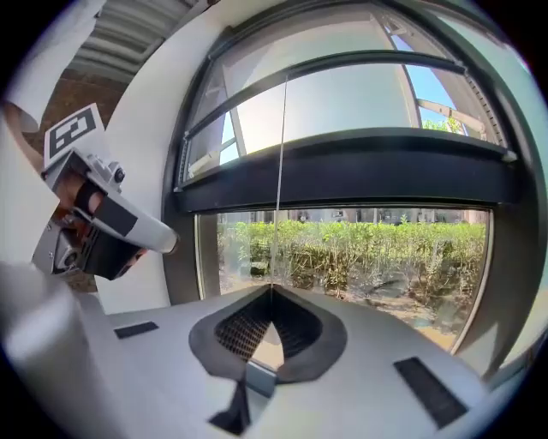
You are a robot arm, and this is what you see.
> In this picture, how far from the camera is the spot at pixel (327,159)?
159 millimeters
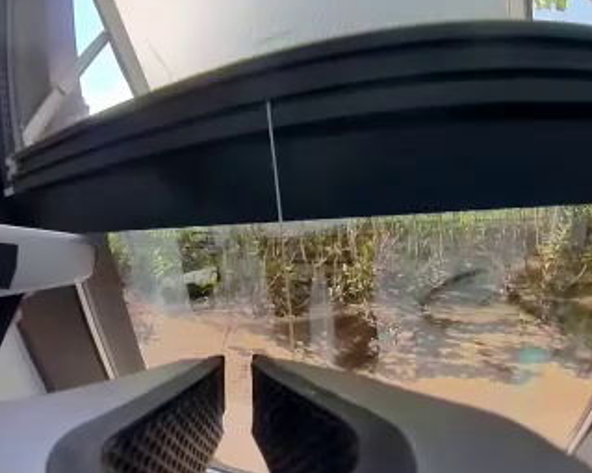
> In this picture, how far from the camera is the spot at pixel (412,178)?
192 millimeters
